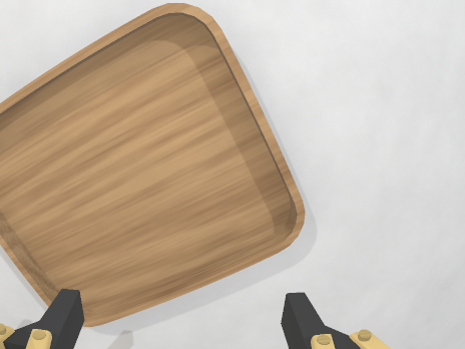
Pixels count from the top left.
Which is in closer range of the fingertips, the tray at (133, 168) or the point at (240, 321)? the tray
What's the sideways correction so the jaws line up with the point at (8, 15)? 4.9 in to the left
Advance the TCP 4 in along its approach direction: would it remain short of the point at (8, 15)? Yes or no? yes
